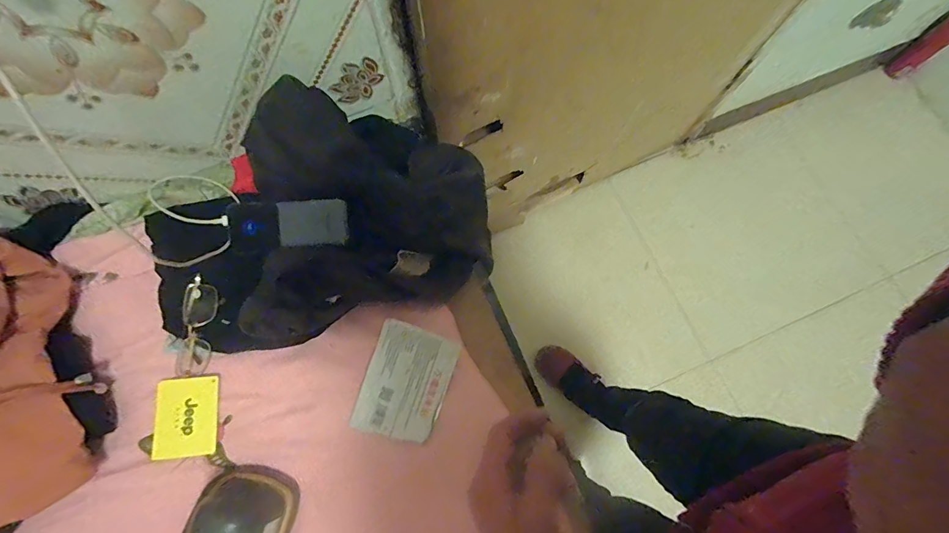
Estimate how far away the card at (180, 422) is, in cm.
48.7
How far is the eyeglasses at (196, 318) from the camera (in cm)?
49.4
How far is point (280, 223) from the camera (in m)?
0.439
